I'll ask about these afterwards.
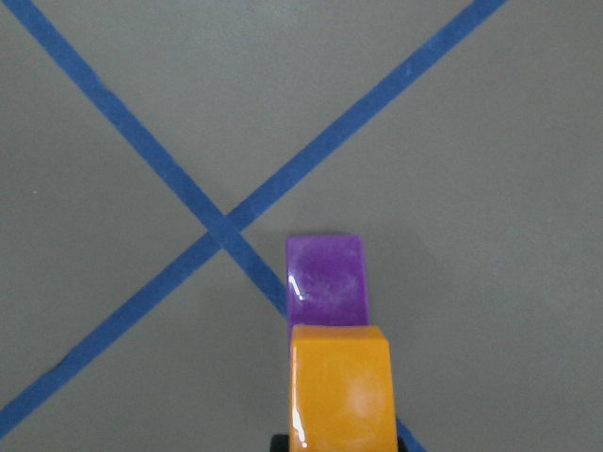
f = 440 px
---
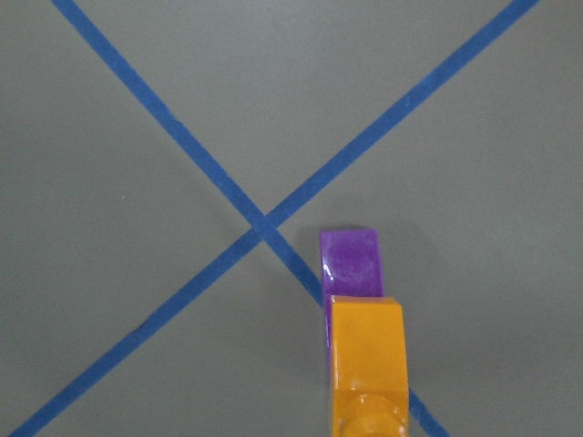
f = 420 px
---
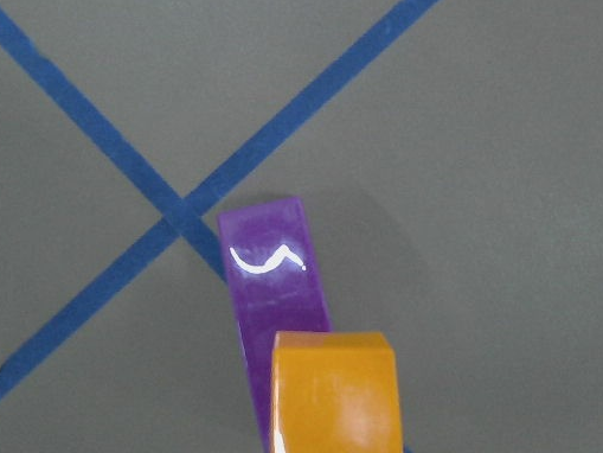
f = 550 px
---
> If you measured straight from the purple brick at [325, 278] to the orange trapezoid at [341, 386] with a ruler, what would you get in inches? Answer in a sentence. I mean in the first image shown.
My estimate is 1.9 inches.
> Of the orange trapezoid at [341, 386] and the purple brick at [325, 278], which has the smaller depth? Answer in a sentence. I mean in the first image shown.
The orange trapezoid is closest.
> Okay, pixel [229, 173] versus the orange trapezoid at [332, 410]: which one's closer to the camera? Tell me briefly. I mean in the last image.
The orange trapezoid at [332, 410], it seems.
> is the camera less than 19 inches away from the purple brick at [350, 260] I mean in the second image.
Yes
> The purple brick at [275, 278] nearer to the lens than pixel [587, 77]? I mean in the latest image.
Yes
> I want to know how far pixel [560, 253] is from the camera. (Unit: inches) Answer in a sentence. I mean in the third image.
Its depth is about 8.7 inches.
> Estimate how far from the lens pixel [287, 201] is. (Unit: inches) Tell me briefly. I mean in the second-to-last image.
9.6 inches from the camera.
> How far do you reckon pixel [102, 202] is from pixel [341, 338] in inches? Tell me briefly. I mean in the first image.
Roughly 4.8 inches in a straight line.
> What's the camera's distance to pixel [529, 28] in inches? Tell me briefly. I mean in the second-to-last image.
Depth: 9.3 inches.
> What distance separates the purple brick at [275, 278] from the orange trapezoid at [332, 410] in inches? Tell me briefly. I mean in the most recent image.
Estimated: 2.3 inches.
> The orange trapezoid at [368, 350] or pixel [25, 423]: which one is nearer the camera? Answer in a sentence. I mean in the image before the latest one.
That would be the orange trapezoid at [368, 350].
